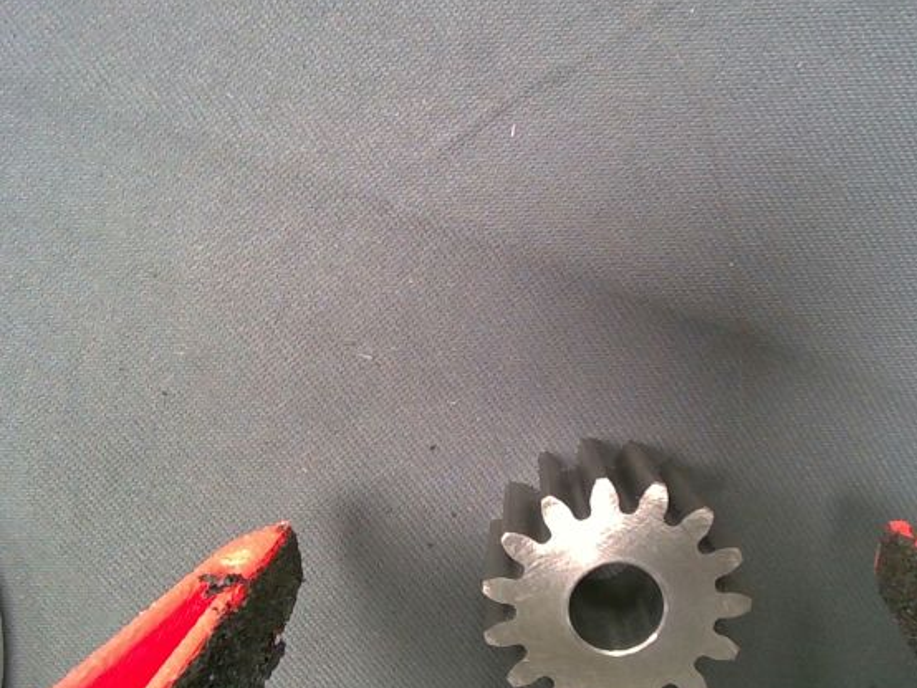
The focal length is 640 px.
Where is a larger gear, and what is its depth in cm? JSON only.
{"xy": [616, 597], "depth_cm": 11.1}
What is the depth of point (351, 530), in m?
0.122
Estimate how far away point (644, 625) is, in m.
0.102
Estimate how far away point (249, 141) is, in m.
0.111
